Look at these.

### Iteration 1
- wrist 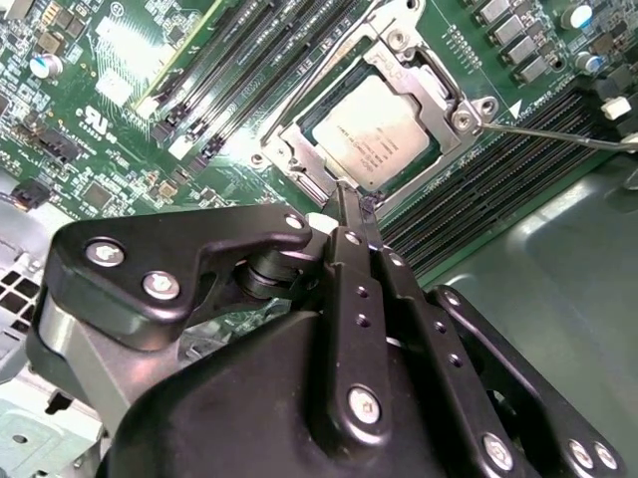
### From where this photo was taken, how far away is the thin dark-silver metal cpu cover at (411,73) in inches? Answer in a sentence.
It's 6.4 inches away.


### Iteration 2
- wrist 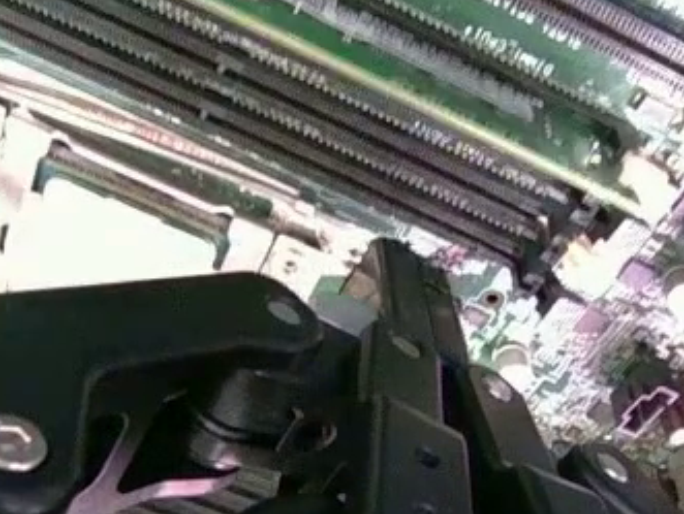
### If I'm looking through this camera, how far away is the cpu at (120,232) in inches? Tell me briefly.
Depth: 6.9 inches.

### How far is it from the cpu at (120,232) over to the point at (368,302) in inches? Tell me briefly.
Roughly 2.6 inches in a straight line.

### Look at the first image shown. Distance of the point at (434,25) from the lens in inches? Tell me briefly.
Around 6.4 inches.

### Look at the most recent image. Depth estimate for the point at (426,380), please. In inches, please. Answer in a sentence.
The camera is 4.4 inches from the point at (426,380).

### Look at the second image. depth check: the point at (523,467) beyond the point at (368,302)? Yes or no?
no

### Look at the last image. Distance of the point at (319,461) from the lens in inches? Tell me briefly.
Depth: 3.9 inches.

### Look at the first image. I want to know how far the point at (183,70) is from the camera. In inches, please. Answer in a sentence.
It's roughly 6.4 inches from the lens.

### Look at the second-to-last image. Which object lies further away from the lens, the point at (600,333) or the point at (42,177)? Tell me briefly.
the point at (42,177)

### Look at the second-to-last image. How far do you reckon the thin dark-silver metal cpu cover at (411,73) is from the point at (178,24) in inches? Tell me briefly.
About 3.9 inches apart.

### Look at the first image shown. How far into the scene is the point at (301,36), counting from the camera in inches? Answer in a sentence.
It's 6.4 inches away.

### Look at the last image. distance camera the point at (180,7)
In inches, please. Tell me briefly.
Estimated at 6.0 inches.

